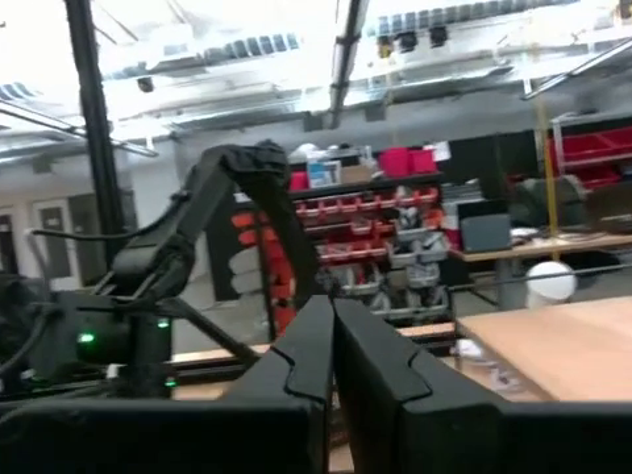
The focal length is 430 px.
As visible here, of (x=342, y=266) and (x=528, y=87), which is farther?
(x=528, y=87)

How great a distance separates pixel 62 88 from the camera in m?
3.44

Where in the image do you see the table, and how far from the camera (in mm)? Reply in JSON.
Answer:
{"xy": [602, 345], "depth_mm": 343}

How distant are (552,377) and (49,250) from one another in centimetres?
454.0

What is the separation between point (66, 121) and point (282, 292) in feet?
8.95

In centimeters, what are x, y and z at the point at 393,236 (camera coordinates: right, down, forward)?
(39.9, -0.3, 227.6)

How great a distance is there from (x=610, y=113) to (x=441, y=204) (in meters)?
2.62

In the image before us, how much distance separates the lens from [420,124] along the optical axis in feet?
13.57

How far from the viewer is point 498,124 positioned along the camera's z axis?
4.09 m

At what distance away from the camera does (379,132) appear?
4.15m

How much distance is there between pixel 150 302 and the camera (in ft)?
1.32

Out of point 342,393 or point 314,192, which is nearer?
point 342,393

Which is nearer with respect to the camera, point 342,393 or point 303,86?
point 342,393

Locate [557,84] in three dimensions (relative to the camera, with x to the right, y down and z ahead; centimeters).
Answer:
(218.4, -138.1, 400.7)

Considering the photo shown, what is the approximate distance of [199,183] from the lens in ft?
1.63

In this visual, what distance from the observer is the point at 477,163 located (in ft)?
12.36

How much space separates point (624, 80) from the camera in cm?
395.5

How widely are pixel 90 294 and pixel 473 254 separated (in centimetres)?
205.0
